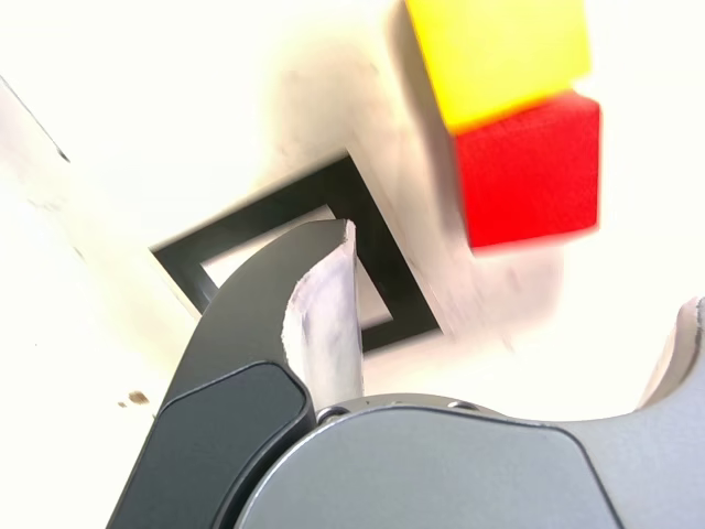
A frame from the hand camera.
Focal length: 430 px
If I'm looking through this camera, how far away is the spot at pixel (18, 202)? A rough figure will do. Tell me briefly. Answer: The camera is 20cm from the spot at pixel (18, 202).
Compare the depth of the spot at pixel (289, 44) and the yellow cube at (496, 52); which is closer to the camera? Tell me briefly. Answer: Looks like the yellow cube at (496, 52).
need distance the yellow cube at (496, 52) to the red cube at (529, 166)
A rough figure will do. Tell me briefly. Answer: That's roughly 3cm.
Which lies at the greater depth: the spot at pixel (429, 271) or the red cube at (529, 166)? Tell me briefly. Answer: Farther: the spot at pixel (429, 271)
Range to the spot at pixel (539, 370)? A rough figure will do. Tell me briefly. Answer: Looks like 21cm.
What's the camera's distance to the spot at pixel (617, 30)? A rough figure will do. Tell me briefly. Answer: About 14cm from the camera.
